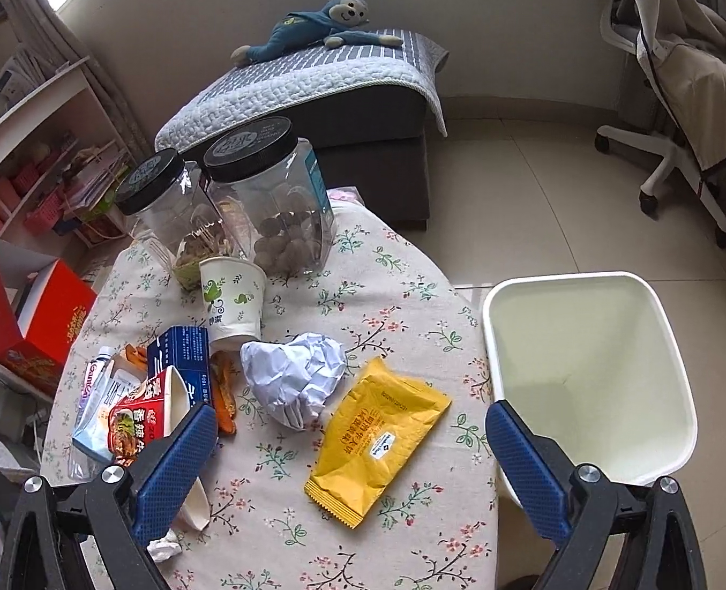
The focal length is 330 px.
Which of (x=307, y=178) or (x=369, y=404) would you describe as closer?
(x=369, y=404)

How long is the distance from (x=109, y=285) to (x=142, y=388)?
350mm

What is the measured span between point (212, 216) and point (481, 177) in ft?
2.353

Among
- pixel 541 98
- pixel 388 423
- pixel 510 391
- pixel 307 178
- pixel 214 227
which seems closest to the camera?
pixel 388 423

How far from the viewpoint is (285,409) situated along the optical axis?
23.8 centimetres

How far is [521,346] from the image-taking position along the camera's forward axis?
38.7 centimetres

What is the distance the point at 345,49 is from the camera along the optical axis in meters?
0.558

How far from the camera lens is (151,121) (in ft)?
3.399

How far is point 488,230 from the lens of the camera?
0.710 meters

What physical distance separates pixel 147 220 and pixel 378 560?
39.0cm

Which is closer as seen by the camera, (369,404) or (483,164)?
(369,404)

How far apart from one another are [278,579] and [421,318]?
27.2 cm

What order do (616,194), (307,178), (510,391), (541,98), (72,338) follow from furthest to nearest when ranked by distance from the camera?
(541,98), (616,194), (72,338), (510,391), (307,178)

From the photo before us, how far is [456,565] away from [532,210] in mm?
765

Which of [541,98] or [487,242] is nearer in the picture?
[487,242]

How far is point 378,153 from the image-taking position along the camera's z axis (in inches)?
22.31

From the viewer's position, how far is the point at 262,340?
33.1 cm

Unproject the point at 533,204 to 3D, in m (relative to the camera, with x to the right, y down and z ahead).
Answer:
(0.431, -0.233, 0.735)

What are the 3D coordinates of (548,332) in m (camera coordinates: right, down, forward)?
(0.229, 0.043, 0.360)

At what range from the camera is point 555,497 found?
0.060 meters

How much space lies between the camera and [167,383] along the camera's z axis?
22.2cm

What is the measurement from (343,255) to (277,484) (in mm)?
249

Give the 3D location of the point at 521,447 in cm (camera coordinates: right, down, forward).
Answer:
(4.7, 4.4, 8.2)
